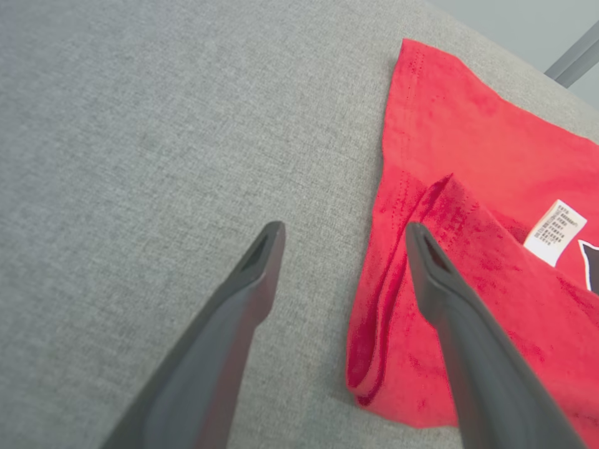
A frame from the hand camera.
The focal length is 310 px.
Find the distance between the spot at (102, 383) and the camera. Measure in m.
0.103m
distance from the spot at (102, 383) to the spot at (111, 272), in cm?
3.6cm
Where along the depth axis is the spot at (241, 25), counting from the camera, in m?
0.183m
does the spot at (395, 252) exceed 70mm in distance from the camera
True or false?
True
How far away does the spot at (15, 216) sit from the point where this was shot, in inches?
4.5in
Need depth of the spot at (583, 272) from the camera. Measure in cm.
16.4cm
